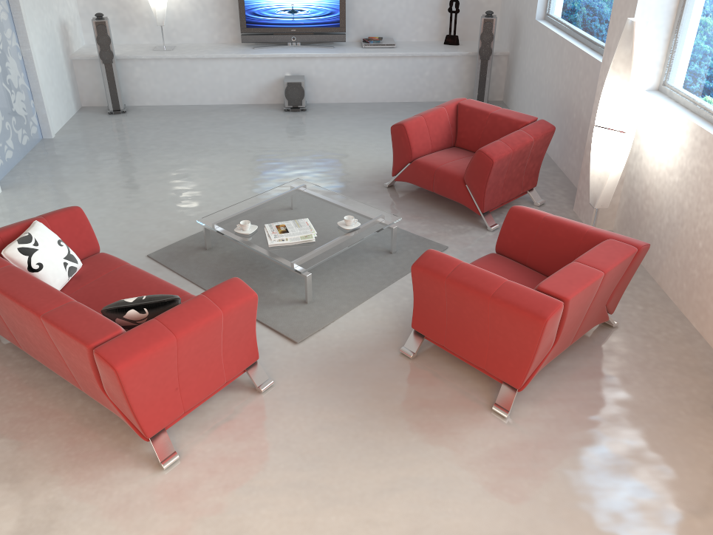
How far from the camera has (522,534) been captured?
3.02 meters

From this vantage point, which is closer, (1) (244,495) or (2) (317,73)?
(1) (244,495)

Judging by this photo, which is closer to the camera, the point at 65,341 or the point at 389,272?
the point at 65,341

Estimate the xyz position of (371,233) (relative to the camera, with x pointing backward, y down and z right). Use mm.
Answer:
(-4887, -251, 110)

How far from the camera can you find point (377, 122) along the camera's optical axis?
796cm

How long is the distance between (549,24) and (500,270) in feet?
13.5

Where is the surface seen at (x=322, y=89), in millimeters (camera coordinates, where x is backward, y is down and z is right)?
(-8516, -2314, -443)

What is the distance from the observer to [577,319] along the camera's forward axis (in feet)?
12.1

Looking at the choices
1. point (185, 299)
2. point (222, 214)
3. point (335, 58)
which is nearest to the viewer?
point (185, 299)

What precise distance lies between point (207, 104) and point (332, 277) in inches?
181

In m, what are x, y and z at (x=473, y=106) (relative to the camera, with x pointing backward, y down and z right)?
(-6.13, -1.51, 1.10)

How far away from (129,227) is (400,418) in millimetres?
3145

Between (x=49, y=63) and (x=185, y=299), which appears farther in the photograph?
(x=49, y=63)

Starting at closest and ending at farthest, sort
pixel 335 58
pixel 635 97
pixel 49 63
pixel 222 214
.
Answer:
pixel 635 97, pixel 222 214, pixel 49 63, pixel 335 58

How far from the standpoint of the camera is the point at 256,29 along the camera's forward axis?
27.6 feet

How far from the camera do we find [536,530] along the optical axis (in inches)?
119

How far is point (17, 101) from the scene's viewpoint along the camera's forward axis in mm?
6808

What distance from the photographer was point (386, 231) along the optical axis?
5521 millimetres

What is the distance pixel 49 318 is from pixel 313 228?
6.98 ft

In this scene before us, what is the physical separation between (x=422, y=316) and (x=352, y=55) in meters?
5.20

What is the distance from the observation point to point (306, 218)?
5031 mm

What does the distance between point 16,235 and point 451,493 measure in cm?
300

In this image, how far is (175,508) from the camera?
313cm
